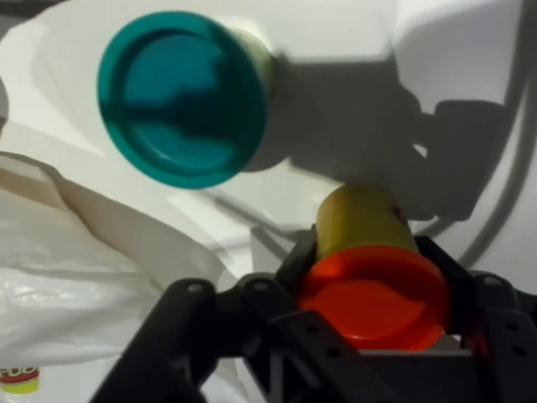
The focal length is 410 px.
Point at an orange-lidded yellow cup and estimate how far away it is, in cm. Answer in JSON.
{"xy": [375, 303], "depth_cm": 13.5}
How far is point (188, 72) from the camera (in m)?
0.12
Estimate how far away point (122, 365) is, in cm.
8.9
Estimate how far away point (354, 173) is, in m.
0.18
